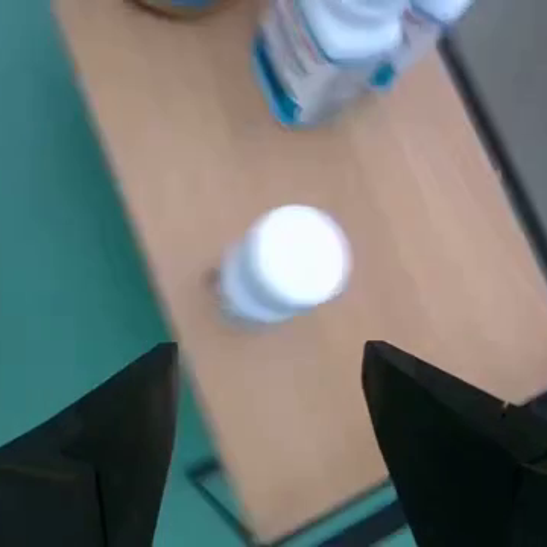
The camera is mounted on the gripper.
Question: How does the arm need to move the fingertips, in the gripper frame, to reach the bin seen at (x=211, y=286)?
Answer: Not found.

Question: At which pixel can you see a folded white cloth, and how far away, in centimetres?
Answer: No folded white cloth in this image.

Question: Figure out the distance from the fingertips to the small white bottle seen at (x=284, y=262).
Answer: About 4.9 centimeters.

